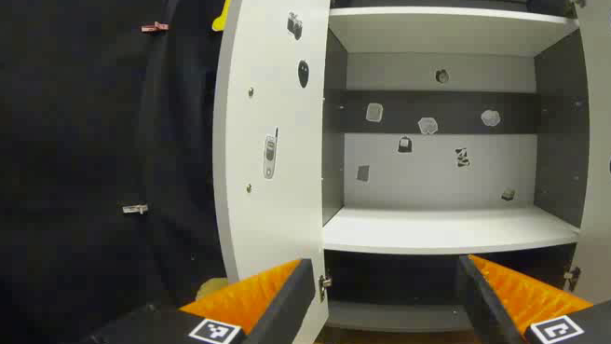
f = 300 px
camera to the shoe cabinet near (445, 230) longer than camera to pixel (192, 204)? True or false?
false

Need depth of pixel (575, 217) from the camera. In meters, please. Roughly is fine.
0.38 m

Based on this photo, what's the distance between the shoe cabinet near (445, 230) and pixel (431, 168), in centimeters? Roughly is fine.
23 cm

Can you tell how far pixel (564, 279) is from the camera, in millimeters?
364 mm

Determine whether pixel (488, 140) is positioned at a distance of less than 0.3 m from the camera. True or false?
false

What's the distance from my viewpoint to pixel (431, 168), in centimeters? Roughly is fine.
68 cm

